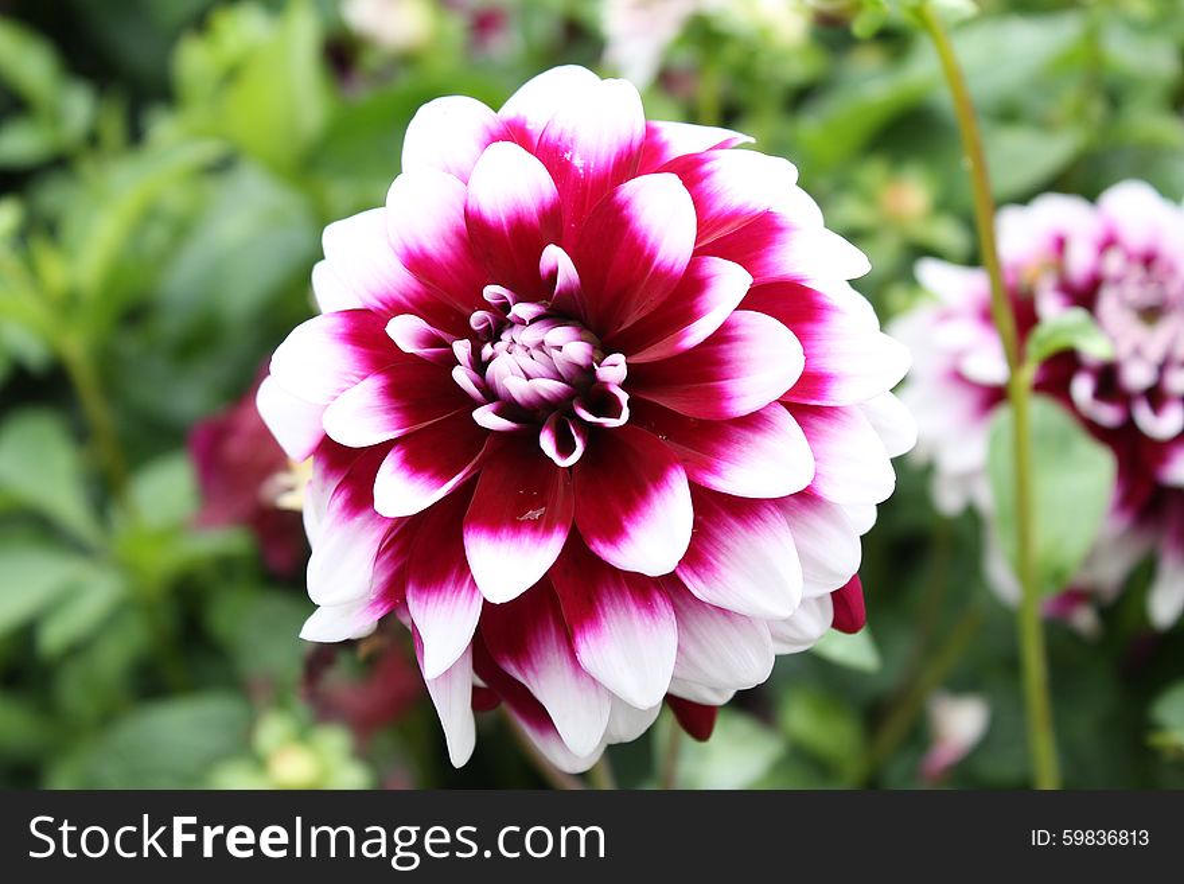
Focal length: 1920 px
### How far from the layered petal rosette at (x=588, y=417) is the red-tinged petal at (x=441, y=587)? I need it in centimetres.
roughly 3.5 cm

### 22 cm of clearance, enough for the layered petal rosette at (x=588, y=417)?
yes

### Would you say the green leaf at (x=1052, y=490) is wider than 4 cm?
no

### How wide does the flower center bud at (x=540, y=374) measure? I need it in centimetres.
roughly 2.8 cm

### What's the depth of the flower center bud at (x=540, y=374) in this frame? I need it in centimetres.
roughly 30.2 cm

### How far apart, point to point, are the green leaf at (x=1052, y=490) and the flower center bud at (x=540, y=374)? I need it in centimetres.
roughly 13.0 cm

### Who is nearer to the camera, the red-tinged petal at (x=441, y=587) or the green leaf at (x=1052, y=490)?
the red-tinged petal

